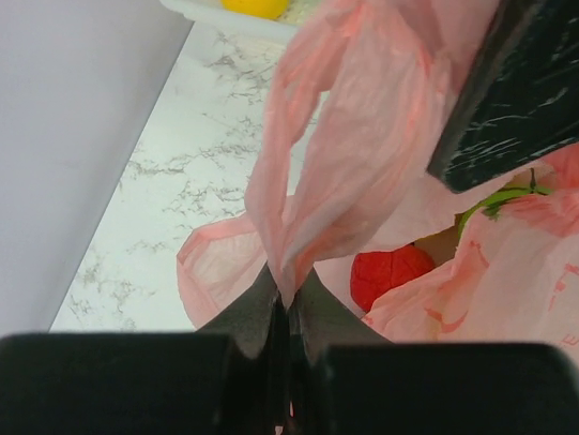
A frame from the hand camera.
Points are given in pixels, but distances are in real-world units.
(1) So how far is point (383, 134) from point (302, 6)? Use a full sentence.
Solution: The straight-line distance between point (383, 134) and point (302, 6) is 16.6 inches.
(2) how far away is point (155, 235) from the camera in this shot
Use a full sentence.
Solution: Point (155, 235) sits 20.7 inches from the camera.
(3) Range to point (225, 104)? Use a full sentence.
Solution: By my estimate, point (225, 104) is 19.8 inches from the camera.
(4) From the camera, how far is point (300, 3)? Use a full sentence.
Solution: The camera sees point (300, 3) at a depth of 18.3 inches.
